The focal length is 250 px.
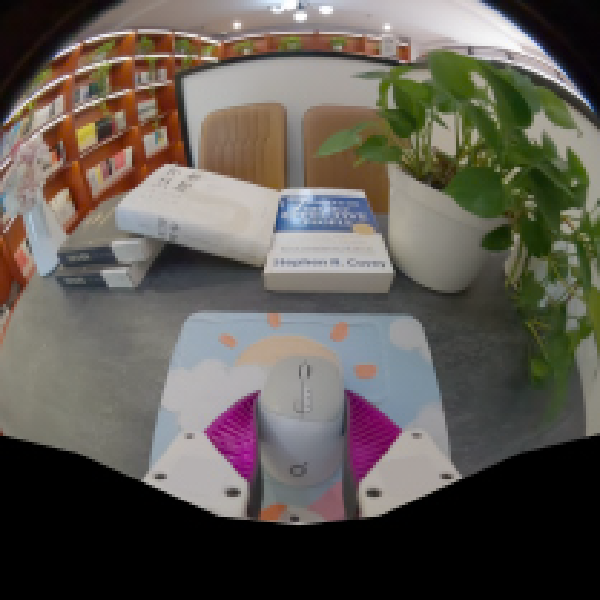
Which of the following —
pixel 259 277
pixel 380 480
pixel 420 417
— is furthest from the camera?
pixel 259 277

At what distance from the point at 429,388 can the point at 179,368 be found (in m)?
0.236

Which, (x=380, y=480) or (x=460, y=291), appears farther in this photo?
(x=460, y=291)

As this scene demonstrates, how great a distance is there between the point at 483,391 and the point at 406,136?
0.843ft

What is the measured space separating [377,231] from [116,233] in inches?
14.37

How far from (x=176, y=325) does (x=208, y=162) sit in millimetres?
1030

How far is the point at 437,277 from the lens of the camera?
257mm

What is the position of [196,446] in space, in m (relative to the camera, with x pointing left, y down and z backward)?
(0.044, 0.062, -0.086)

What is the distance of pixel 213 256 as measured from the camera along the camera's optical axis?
1.081 feet

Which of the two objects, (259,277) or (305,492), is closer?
(305,492)

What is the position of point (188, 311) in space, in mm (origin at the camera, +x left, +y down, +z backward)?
(127, 13, -266)

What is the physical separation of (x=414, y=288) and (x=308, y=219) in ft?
0.544

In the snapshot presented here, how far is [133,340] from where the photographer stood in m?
0.239

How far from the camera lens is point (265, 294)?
0.281 metres

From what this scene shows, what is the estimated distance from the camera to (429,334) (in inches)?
9.42

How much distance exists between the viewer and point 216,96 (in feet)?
2.837

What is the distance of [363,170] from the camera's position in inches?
30.70

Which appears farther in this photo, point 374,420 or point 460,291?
point 460,291

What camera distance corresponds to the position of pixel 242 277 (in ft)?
0.985

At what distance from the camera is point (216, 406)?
194mm

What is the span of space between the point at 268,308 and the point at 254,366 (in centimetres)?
6.9

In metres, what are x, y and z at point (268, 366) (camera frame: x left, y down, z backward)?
(0.028, 0.060, -0.221)

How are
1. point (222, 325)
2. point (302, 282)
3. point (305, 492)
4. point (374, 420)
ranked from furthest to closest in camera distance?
1. point (302, 282)
2. point (222, 325)
3. point (305, 492)
4. point (374, 420)
